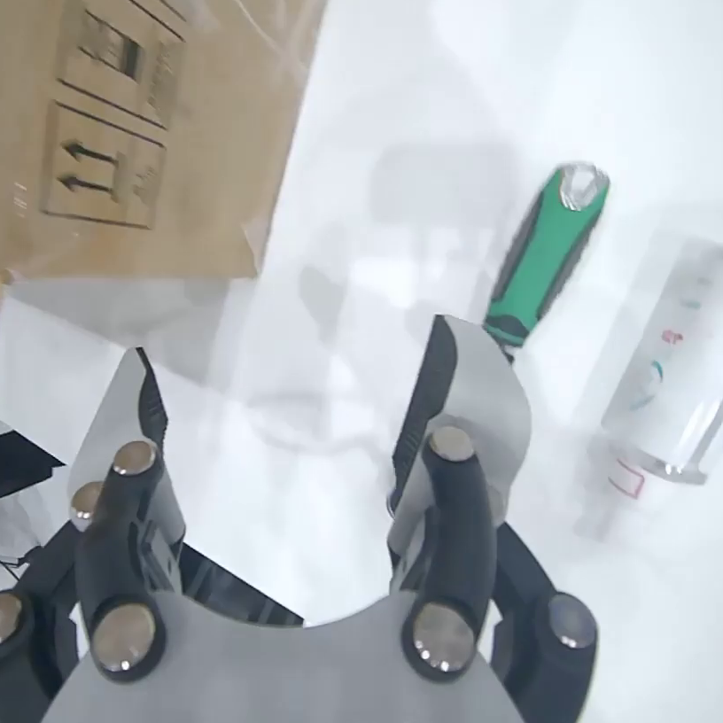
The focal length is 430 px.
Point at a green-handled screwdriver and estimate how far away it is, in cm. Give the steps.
Position in the image: (551, 239)
Endpoints: (513, 241), (570, 272)
Size in pixels = √((570 - 513)² + (272 - 241)²) = 65 px
True size ≈ 2.8 cm
Depth = focal length × true size / size in pixels = 430 × 2.8 / 65 = 18.5 cm
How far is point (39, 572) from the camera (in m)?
0.080
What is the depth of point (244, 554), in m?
0.315
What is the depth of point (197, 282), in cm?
30.2
